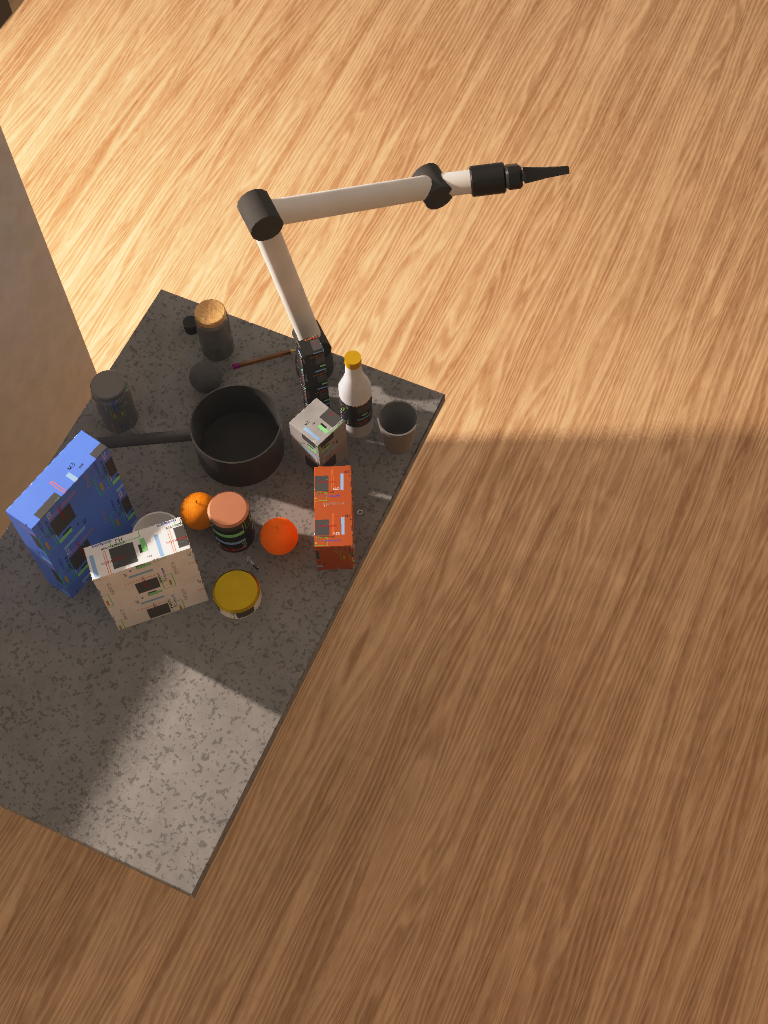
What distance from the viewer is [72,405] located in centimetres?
314.6

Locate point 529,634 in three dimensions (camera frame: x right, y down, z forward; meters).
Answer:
(0.360, 0.303, 3.270)

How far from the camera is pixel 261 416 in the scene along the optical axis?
254.7 centimetres

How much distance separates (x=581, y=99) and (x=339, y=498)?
222.4 cm

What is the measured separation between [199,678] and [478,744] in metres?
1.03

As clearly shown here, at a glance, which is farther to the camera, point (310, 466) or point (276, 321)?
point (276, 321)

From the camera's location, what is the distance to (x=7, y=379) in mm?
2819

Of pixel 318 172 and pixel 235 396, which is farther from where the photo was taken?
pixel 318 172

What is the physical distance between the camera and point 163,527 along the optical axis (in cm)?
220.2

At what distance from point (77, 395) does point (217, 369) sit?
2.409ft

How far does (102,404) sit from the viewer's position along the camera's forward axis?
244.7cm

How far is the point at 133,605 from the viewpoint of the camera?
2291 millimetres

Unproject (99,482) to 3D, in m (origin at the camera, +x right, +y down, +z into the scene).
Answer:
(-0.482, -0.050, 2.239)

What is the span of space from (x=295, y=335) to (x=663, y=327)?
151.6 centimetres

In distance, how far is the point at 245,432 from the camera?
2531mm

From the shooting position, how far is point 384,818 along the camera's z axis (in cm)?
307.0

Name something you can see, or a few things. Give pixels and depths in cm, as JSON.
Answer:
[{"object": "box", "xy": [72, 511], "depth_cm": 221.3}]

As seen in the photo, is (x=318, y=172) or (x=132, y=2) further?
(x=132, y=2)
